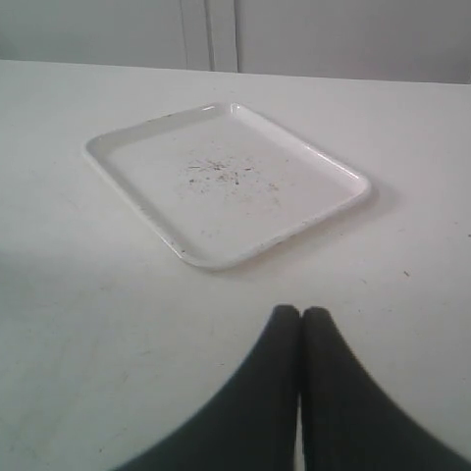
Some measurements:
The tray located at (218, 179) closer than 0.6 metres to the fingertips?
yep
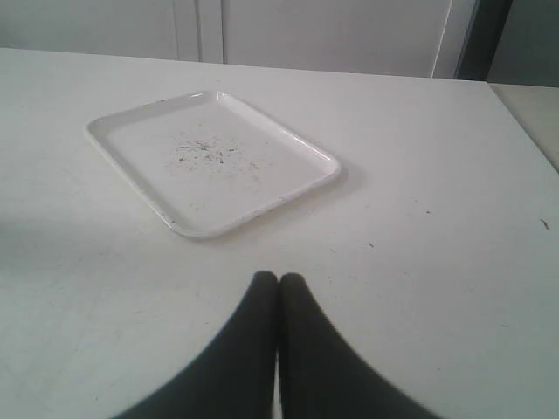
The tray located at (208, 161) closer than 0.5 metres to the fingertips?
yep
